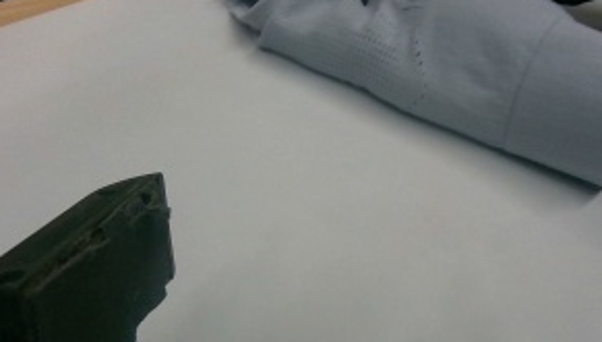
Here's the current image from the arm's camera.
### Is the separation between the point at column 418, row 173 and the camera under 4 inches? Answer yes or no.
no

### Is the separation between the point at column 441, row 30 and the camera under 20 inches? Answer yes or no.
yes

### Is the separation between the point at column 470, row 235 and the camera under 10 inches? Answer yes or no.
yes

### Is the separation between the point at column 164, row 90 and the camera under 30 inches? Answer yes or no.
yes

### Is the separation between the point at column 135, row 127 and the camera under 5.3 inches? Answer yes or no.
no

### Is the separation between the point at column 338, row 148 and the camera under 18 inches? Answer yes or no.
yes

### Range to the point at column 557, row 1, in inches? Reply in plain English.
12.6 inches, roughly.

### I'm wondering how far the point at column 418, row 173 is from the point at column 135, row 127. Measure in inches. Reply in plain English.
Roughly 6.4 inches in a straight line.

